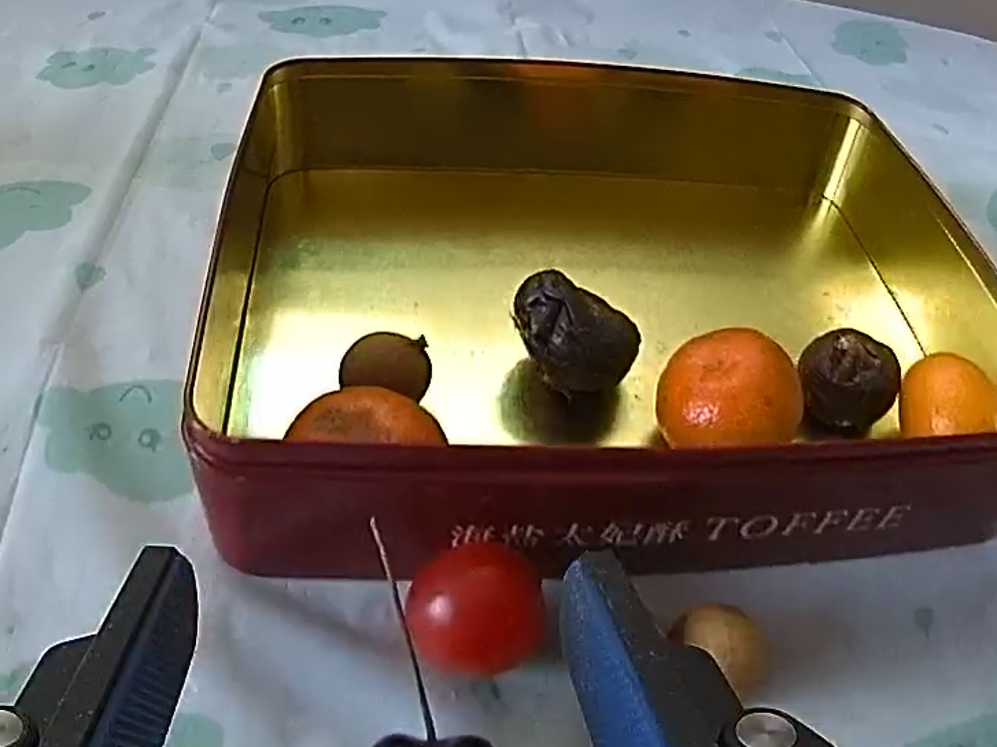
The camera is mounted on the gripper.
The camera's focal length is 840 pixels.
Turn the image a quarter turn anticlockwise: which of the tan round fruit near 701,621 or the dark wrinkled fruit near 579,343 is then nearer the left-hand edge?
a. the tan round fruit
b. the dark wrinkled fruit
b

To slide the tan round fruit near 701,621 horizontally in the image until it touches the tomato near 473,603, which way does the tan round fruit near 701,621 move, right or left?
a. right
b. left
b

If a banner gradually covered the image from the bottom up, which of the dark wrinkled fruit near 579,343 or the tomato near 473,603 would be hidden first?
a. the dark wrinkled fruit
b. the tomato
b

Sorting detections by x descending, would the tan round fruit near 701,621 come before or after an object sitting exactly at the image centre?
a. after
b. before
b

